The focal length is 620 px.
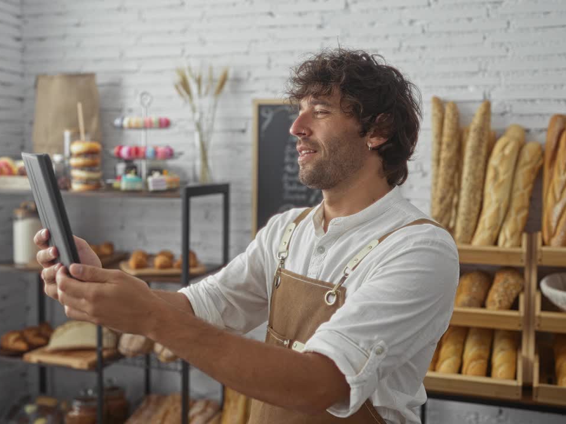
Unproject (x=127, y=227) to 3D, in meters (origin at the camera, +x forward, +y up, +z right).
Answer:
(3.44, -0.08, -0.87)

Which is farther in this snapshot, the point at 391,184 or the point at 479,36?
the point at 479,36

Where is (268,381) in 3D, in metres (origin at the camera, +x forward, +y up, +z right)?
(1.08, -0.29, -0.03)

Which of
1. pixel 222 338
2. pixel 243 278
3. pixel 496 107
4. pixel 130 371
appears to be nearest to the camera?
pixel 222 338

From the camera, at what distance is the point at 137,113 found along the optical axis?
3.36 meters

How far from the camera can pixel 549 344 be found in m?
2.81

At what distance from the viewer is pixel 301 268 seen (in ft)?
5.27

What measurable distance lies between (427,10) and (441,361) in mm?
1567

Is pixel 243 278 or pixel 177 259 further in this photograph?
pixel 177 259

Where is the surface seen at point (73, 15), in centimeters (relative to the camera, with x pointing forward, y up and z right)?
(343, 109, -116)

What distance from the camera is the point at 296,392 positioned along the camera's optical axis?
1087 mm

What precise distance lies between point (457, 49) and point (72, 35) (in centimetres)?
206

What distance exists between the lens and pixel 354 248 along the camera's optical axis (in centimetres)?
149

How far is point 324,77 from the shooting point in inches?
63.1

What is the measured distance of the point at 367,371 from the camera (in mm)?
1140

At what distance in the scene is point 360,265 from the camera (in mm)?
1418

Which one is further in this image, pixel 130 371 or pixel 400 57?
pixel 130 371

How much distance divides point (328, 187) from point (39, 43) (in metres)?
2.61

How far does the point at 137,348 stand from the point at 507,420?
5.74 ft

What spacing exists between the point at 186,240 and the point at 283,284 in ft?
4.16

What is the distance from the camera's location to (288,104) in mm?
3041

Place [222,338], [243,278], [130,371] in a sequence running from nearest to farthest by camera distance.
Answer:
[222,338] < [243,278] < [130,371]

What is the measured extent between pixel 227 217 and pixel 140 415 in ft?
3.63
